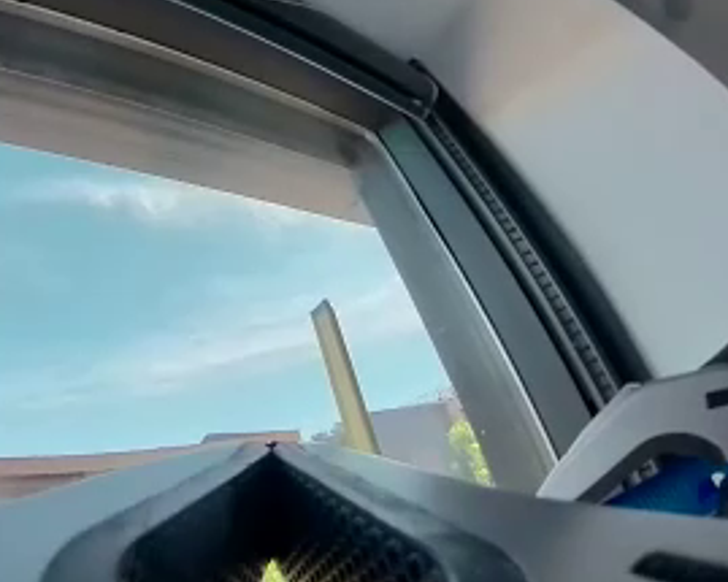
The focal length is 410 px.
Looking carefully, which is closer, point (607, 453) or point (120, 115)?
point (607, 453)

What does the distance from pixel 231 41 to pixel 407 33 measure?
1.069ft

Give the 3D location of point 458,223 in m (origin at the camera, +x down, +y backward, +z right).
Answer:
(-0.085, -0.527, 0.123)

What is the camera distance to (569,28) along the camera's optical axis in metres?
0.47

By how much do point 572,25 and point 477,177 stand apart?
24.2 centimetres

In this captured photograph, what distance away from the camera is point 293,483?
9.7 centimetres

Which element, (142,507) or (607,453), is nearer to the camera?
(142,507)

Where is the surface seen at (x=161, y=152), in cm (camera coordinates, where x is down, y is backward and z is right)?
(-17.0, -43.9, -24.5)

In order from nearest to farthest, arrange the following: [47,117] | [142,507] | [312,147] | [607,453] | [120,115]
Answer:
[142,507] < [607,453] < [47,117] < [120,115] < [312,147]

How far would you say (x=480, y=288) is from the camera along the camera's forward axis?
50.3cm

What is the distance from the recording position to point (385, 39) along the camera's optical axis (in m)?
0.57

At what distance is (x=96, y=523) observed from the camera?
6.2cm

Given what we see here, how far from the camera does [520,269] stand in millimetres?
476

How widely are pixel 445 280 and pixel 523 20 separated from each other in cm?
38.2

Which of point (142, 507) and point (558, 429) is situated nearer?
point (142, 507)

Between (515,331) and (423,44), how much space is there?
46.2cm

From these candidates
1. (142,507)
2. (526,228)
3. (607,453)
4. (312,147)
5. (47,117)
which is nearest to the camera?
(142,507)

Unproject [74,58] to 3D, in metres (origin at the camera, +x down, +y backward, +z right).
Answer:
(-0.261, -0.335, -0.313)

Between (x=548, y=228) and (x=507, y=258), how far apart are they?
67mm

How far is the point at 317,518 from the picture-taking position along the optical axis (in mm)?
89

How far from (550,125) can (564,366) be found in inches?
11.40

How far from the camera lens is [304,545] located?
0.304 ft

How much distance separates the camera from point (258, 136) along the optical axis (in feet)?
1.76
